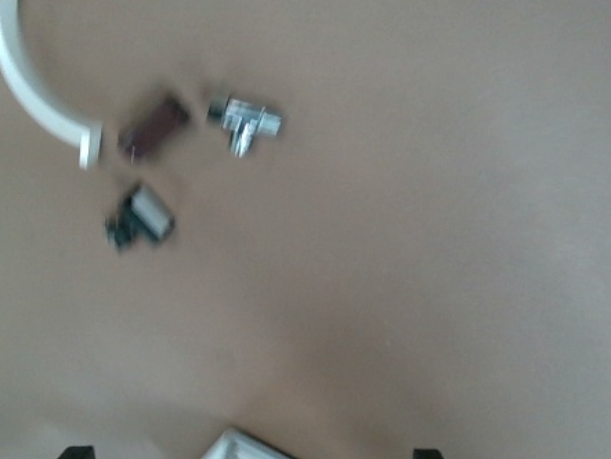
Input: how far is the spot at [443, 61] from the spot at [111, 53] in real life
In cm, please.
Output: 26.2 cm.
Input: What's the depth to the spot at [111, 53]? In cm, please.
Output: 44.0 cm.
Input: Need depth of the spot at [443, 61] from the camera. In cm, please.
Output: 41.9 cm.
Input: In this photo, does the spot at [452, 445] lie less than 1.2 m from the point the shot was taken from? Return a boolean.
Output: True
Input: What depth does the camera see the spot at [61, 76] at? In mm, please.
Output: 452 mm.
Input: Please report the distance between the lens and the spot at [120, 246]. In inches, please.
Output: 19.9 in.
